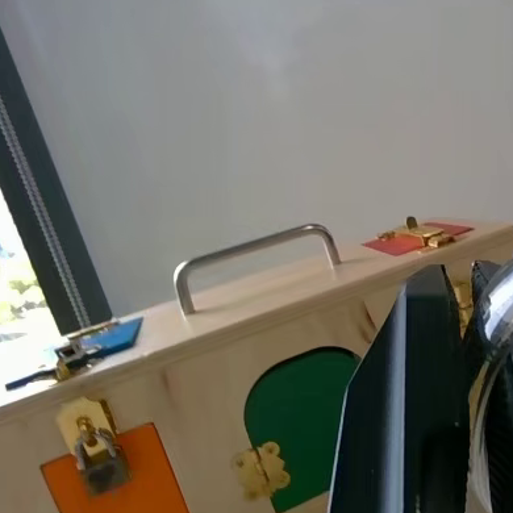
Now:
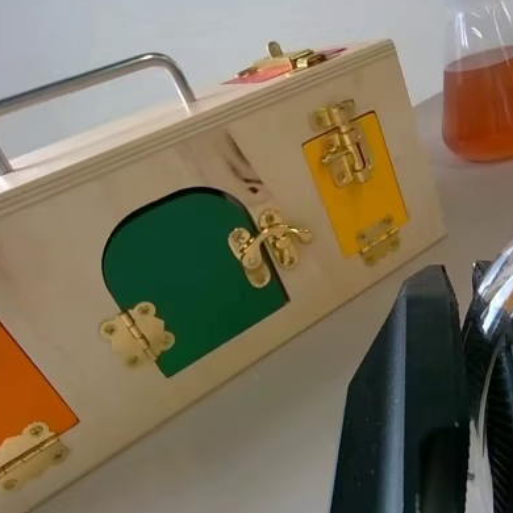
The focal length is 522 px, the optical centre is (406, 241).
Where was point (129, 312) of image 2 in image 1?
[258, 449]
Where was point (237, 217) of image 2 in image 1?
hidden
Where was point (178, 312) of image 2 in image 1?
[297, 455]
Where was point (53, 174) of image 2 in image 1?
[224, 328]
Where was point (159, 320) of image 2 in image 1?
[281, 460]
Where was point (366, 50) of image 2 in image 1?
[490, 235]
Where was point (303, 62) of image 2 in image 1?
[434, 242]
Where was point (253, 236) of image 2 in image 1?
hidden
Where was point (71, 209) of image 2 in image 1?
[231, 357]
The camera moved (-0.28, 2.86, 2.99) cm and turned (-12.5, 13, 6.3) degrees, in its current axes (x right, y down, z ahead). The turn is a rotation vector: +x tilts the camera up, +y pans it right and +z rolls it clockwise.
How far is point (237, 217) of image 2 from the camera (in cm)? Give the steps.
In image 1: hidden, so can't triangulate
Estimated depth ≈ 25.3 cm
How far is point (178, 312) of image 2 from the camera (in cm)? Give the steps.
In image 1: (297, 455)
Lens distortion: small
Corrected for the turn = (297, 455) rotated by (12.5, -13, -6.3) degrees = (196, 358)
Parallax in y = 358 − 312 = 46 px
Pixels from centre = 358 − 241 = 117 px
Depth = (focal length × move down − pixels from centre × move ahead) / parallax = (522 × 2.86 − 117 × 2.99) / 46 = (1492.92 − 349.83) / 46 = 1143.09 / 46 = 24.8 cm
